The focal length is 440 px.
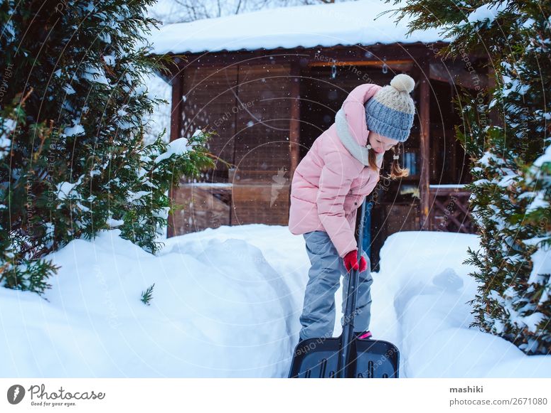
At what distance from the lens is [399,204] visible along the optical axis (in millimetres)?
7511

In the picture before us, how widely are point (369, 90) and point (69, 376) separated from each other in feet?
7.39

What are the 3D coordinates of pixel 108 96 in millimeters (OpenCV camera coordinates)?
(-997, -658, 2613)

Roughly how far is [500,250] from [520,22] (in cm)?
118

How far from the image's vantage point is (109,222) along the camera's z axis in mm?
2686

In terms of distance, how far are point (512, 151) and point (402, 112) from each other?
696mm

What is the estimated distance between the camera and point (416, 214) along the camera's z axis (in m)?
6.96

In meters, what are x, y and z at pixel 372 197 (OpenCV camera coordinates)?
(0.72, -0.07, 3.24)

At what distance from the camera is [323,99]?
342 inches

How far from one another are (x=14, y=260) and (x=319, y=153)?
1860mm

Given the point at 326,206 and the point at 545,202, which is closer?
the point at 545,202

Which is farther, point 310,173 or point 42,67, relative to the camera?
point 310,173

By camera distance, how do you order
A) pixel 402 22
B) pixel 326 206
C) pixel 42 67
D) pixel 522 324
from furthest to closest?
pixel 402 22
pixel 326 206
pixel 42 67
pixel 522 324

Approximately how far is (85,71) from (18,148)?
0.61 meters

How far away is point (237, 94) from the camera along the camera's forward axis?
791cm

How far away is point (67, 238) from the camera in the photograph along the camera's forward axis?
2.42m

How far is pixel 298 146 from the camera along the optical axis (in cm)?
723

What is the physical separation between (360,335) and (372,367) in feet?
1.35

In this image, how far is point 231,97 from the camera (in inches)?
313

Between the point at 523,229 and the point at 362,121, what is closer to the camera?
the point at 523,229

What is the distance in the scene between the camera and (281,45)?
6.26m

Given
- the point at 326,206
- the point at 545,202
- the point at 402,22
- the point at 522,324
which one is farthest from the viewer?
the point at 402,22

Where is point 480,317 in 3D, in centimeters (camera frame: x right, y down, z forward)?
(112, 61, 239)
